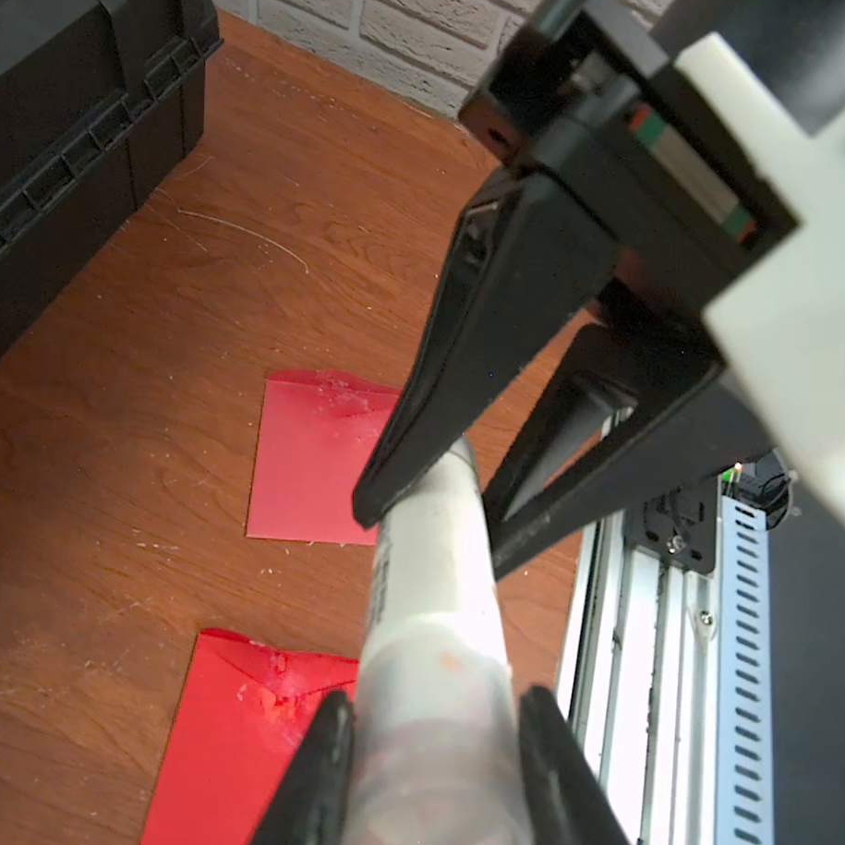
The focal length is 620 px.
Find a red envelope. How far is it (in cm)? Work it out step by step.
Pixel: (328, 410)
Endpoints: (310, 540), (334, 372)
Size in the image = √((334 − 310)² + (540 − 372)²) = 170 px
True size ≈ 11.6 cm
Distance from the camera = focal length × true size / size in the image = 620 × 11.6 / 170 = 42.3 cm
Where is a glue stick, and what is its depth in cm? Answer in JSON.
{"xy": [439, 833], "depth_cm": 6.4}
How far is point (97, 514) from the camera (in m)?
0.385
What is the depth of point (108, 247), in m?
0.477
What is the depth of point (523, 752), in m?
0.074
